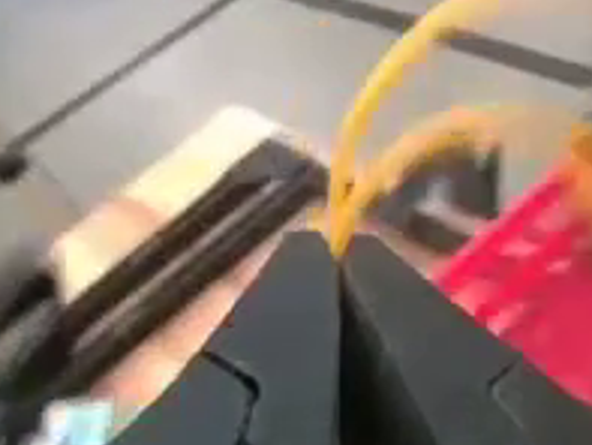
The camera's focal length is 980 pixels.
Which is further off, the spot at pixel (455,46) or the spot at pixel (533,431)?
The spot at pixel (455,46)
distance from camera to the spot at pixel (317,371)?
2.9 inches
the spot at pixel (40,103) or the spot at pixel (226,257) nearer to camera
The spot at pixel (226,257)
